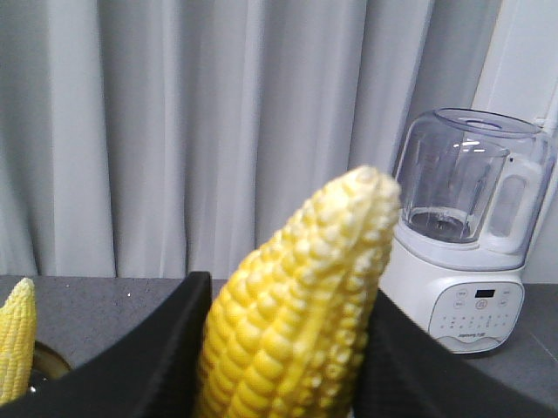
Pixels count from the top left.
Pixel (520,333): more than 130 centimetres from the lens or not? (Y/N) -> N
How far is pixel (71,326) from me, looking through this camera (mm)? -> about 690 millimetres
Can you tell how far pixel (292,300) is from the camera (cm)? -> about 8.5 centimetres
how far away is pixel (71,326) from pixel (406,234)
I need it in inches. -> about 21.8 inches
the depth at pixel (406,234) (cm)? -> about 70.4 centimetres
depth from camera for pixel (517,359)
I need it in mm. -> about 723 millimetres
